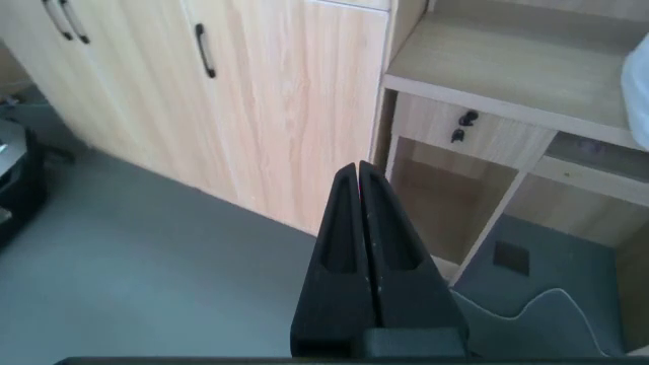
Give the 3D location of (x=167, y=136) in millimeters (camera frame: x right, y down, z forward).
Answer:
(-431, -165, 944)

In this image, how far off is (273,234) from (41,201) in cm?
76.0

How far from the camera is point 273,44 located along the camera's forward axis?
1.995ft

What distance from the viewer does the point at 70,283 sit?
0.945m

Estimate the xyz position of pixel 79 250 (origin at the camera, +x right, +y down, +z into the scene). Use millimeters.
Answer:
(-715, 163, 1004)

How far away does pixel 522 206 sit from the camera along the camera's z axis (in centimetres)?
108.6

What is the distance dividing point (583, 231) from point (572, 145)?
64.5cm

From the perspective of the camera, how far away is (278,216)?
3.283 feet

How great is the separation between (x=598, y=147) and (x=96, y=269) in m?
1.220

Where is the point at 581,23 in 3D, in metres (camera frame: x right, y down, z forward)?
(0.535, -0.355, 0.689)

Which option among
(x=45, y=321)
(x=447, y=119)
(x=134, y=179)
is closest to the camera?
(x=447, y=119)

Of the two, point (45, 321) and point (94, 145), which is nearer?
point (45, 321)

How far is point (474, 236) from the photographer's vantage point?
0.838 m

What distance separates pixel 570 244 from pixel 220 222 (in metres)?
1.092

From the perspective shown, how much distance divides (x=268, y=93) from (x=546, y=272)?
0.932 metres

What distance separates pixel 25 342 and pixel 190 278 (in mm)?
396

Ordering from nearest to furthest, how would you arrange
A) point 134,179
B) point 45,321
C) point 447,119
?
point 447,119 → point 45,321 → point 134,179

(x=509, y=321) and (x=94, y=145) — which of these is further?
(x=94, y=145)

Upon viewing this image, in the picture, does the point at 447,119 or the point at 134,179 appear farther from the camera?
the point at 134,179

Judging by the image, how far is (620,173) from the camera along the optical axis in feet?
1.807

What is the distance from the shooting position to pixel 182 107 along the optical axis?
0.832m

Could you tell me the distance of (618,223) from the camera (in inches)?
38.69

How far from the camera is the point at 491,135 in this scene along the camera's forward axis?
0.583m
